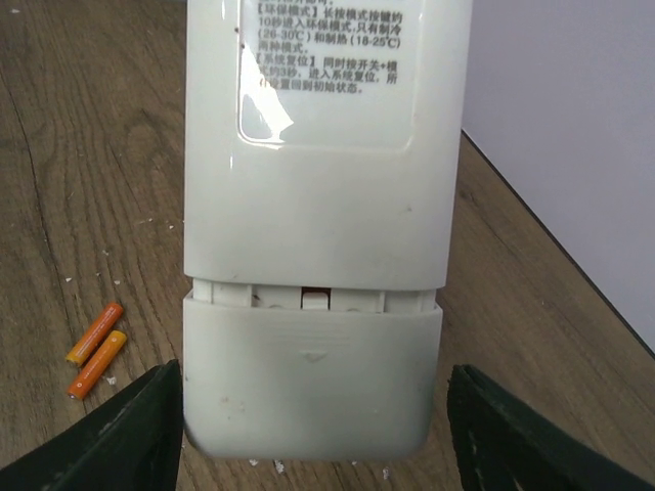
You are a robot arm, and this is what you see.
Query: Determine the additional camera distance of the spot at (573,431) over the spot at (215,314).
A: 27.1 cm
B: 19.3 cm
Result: A: 27.1 cm
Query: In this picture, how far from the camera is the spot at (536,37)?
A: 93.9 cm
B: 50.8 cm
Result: B: 50.8 cm
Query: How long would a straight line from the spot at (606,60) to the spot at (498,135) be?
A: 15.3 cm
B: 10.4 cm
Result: A: 15.3 cm
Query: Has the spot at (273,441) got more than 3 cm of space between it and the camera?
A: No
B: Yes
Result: B: Yes
